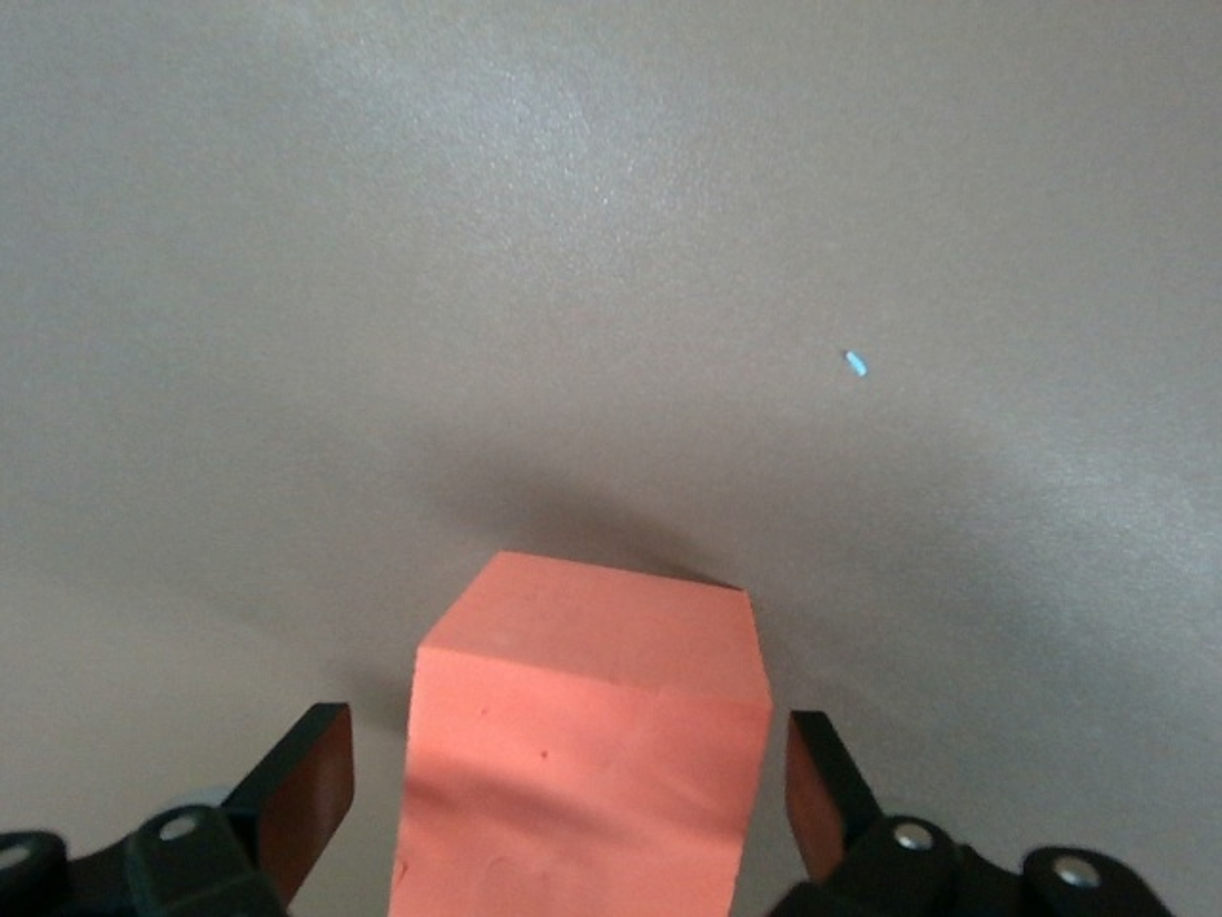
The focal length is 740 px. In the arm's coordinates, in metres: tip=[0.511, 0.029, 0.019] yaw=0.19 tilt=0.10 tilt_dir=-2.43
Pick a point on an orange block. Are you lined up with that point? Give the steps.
Orange block: at (592, 705)
Spot straight below the gripper: (570, 746)
Offset right in the picture ≈ 0.010 m
Offset up in the picture ≈ 0.026 m
Picture right, in the arm's axes = (cos(yaw), sin(yaw)) = (cos(0.19), sin(0.19)) = (0.982, 0.189)
Picture up, in the arm's axes = (-sin(yaw), cos(yaw)) = (-0.189, 0.982)
Move = offset right * picture right + offset up * picture up = 0.010 * (0.982, 0.189) + 0.026 * (-0.189, 0.982) = (0.005, 0.027) m
Goal = tip + move = (0.511, 0.029) + (0.005, 0.027) = (0.516, 0.056) m
Length of the move = sqrt(0.005^2 + 0.027^2) = 0.027 m
Lined up (within 0.02 m)? 0.027 >= 0.02, so no
